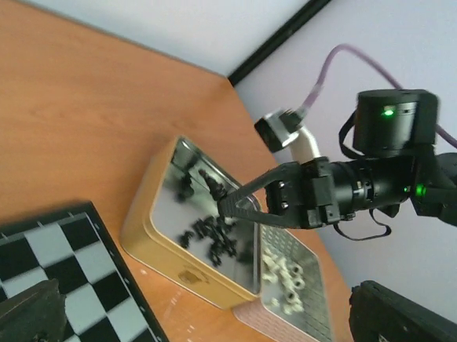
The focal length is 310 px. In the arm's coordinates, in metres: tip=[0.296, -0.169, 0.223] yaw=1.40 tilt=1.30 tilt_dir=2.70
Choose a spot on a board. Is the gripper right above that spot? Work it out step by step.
Board: at (114, 333)
Spot straight below the gripper: below the picture
Error right in the picture: about 0.072 m
Error up in the picture: about 0.053 m
Picture right, in the arm's axes = (cos(yaw), sin(yaw)) = (cos(1.40), sin(1.40)) = (0.170, 0.985)
Picture up, in the arm's axes = (-sin(yaw), cos(yaw)) = (-0.985, 0.170)
Move = error right * picture right + error up * picture up = 0.072 * (0.170, 0.985) + 0.053 * (-0.985, 0.170) = (-0.040, 0.080) m
Target = tip + move = (0.296, -0.169) + (-0.040, 0.080) = (0.256, -0.089) m
Distance to move = sqrt((-0.040)^2 + 0.080^2) = 0.089 m
Lined up (within 0.02 m)? 0.089 >= 0.02, so no
